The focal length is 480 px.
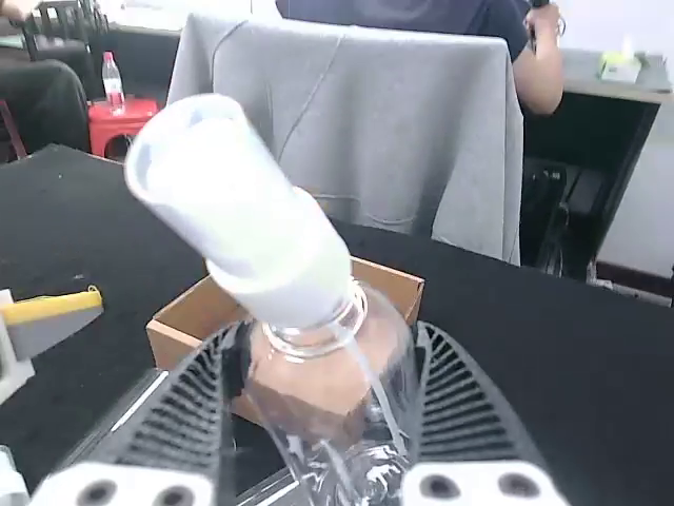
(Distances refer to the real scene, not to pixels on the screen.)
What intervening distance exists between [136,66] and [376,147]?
3.713 feet

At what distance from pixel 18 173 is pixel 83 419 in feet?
1.432

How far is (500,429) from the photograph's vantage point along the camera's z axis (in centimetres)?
8.6

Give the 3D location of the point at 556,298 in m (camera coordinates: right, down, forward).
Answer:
(0.199, 0.045, 0.425)

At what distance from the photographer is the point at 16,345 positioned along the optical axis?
0.214 m

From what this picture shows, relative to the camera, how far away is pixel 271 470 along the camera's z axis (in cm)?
29.0

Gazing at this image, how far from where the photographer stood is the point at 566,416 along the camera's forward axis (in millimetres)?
325

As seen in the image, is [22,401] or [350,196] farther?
[350,196]

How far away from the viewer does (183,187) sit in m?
0.073

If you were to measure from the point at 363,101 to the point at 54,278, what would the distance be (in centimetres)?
40.9

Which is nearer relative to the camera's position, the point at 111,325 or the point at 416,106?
the point at 111,325

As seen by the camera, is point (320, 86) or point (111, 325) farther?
point (320, 86)

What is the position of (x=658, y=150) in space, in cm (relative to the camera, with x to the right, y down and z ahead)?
(79.7, -23.7, 116.5)

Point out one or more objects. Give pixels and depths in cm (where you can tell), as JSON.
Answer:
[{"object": "clear bottle", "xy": [349, 422]}, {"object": "open cardboard box", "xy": [167, 328], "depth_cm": 32.6}, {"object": "grey-draped chair", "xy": [349, 128], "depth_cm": 64.5}]

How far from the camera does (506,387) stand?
34.5 cm

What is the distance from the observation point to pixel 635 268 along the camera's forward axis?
133.4 cm

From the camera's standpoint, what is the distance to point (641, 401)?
33.6 centimetres
